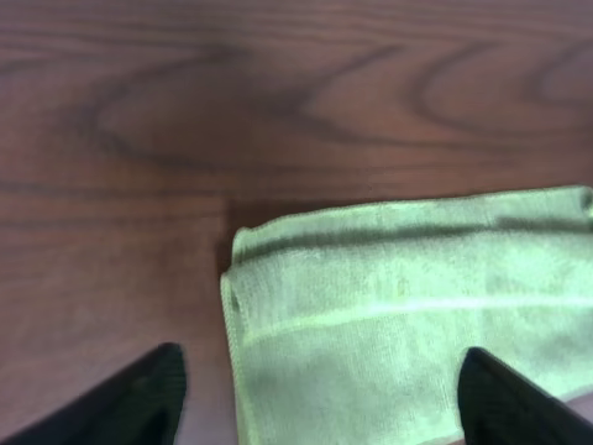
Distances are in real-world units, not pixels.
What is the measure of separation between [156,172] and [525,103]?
273 mm

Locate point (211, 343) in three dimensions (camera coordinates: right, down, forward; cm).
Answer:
(-4.4, 6.3, 21.1)

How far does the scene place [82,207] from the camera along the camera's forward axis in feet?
0.681

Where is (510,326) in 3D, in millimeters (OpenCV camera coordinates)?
(138, 67, 249)

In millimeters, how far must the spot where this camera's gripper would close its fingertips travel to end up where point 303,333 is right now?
118

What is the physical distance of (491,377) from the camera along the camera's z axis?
7.6cm

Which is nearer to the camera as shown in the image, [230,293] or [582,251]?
[230,293]

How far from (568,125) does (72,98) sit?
1.145 ft

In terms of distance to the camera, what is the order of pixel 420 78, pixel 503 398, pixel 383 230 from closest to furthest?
1. pixel 503 398
2. pixel 383 230
3. pixel 420 78

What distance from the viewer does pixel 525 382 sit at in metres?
0.071

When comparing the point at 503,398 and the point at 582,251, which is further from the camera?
the point at 582,251

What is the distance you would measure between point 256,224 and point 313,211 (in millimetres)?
34

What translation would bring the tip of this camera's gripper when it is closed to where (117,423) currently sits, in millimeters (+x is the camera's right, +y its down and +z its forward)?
(-34, 0, -27)

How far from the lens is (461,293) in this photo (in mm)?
237

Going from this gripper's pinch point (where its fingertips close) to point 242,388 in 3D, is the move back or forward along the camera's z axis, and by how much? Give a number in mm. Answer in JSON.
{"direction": "forward", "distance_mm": 103}

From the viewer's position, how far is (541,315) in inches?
10.13

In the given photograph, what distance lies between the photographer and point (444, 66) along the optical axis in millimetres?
285

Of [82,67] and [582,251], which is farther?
[582,251]

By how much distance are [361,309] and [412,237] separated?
5.5 cm

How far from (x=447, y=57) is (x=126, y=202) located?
24.0cm

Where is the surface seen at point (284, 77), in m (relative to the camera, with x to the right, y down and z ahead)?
(-0.007, -0.090, 0.250)

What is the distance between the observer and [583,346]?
0.832 ft

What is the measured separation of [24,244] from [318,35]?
20.6cm

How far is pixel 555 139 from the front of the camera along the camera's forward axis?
11.89 inches

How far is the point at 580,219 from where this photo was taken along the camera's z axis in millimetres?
282

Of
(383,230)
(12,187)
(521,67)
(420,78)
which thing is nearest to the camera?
(12,187)

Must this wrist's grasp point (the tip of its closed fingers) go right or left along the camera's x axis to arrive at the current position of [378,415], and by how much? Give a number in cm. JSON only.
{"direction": "right", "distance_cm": 3.8}
